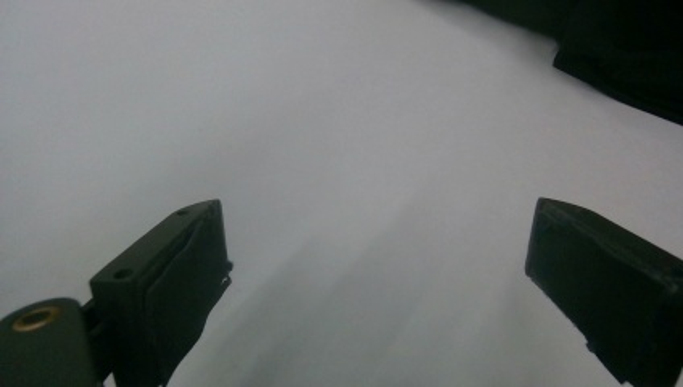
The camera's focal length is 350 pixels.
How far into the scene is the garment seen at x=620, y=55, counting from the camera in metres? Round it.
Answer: 0.20 m
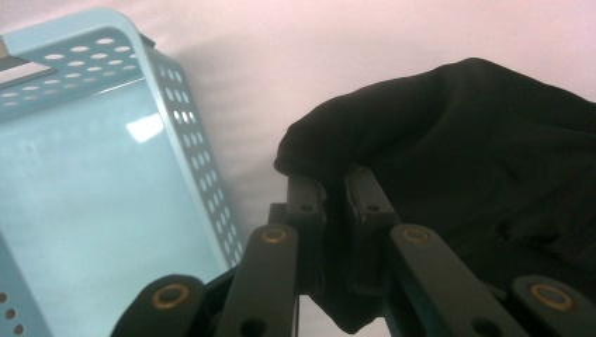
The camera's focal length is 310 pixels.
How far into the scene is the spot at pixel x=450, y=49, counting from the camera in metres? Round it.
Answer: 0.24 m
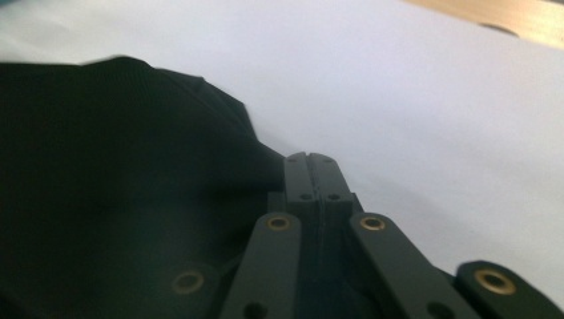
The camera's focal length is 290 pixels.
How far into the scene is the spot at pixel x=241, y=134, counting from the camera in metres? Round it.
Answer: 0.16 m
